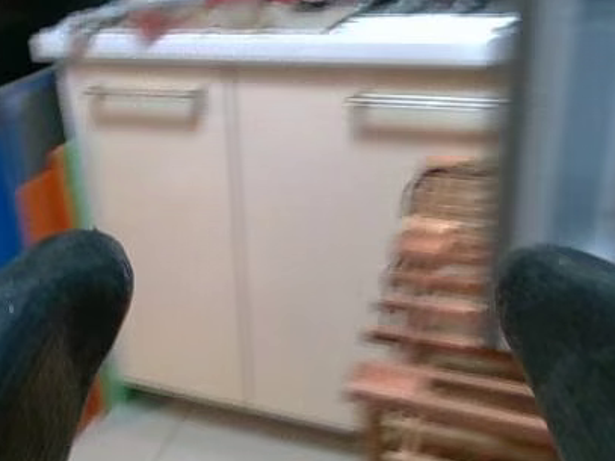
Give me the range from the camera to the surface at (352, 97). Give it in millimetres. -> Roughly 823 millimetres.
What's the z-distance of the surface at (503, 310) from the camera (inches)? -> Maybe 4.2 inches.
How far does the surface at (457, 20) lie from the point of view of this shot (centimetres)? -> Roughly 83.0 centimetres from the viewpoint.
